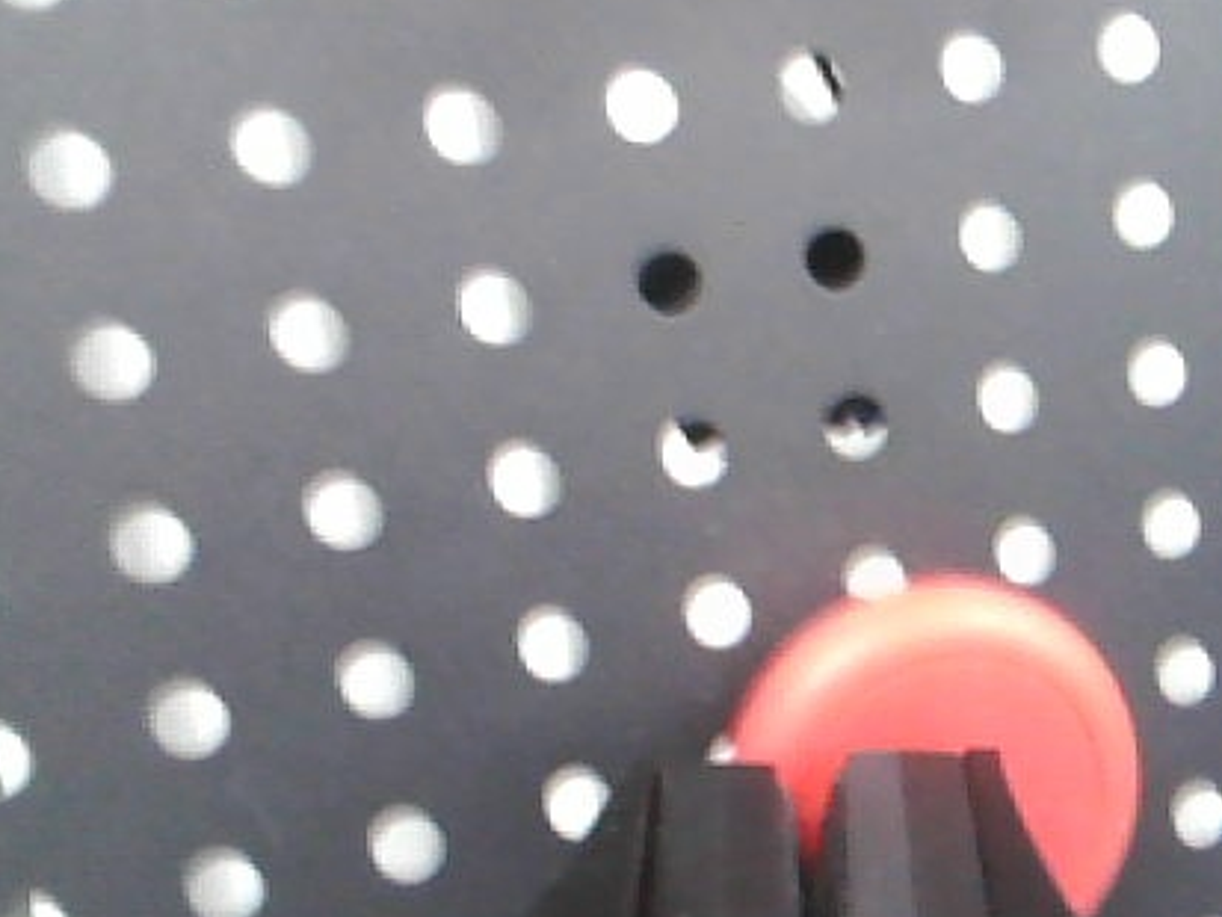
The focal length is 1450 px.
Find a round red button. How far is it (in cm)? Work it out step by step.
Location: (974, 696)
Opposite edges: (759, 673), (1144, 779)
Size in the image = sqrt((1144 - 759)**2 + (779 - 673)**2) = 399 px
Physical size ~ 3.9 cm
Depth = focal length * physical size / size in the image = 1450 * 3.9 / 399 = 14.2 cm
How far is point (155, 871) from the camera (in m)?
0.13
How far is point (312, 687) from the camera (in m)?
0.14
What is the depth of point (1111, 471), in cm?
15.0
